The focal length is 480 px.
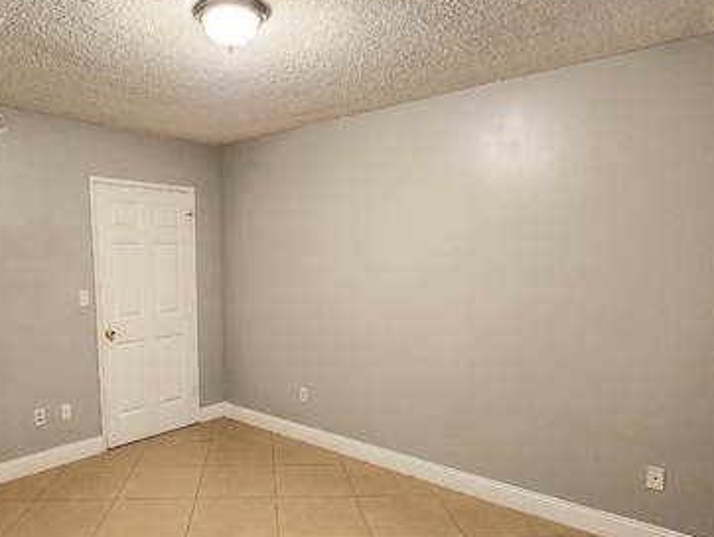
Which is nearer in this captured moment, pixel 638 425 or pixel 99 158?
pixel 638 425

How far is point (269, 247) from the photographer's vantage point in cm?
408

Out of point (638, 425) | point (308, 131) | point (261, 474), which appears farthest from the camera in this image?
point (308, 131)

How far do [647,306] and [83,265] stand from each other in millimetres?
3526

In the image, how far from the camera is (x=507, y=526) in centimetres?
280

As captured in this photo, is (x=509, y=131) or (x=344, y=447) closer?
(x=509, y=131)

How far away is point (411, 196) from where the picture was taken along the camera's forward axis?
3380mm

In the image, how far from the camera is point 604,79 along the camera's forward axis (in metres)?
2.82

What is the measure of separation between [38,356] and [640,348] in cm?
367

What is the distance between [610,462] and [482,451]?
0.67 meters

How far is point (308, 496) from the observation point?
9.70 feet

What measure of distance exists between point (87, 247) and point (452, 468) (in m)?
3.04

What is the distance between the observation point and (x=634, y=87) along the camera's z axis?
2.75 meters

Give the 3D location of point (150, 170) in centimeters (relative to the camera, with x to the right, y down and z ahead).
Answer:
(-172, -80, 382)

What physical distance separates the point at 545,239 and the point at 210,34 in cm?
204

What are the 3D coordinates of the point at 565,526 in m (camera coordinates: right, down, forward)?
(1.13, 1.47, 2.84)

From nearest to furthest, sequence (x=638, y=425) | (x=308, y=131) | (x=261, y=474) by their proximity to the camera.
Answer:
(x=638, y=425), (x=261, y=474), (x=308, y=131)

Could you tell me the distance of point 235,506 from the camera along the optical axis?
2.74m

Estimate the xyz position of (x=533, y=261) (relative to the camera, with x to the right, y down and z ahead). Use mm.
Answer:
(948, -15, 2978)

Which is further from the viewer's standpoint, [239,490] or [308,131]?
[308,131]

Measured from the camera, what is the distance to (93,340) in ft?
11.1

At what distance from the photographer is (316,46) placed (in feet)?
8.01

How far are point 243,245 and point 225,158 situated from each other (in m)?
0.82
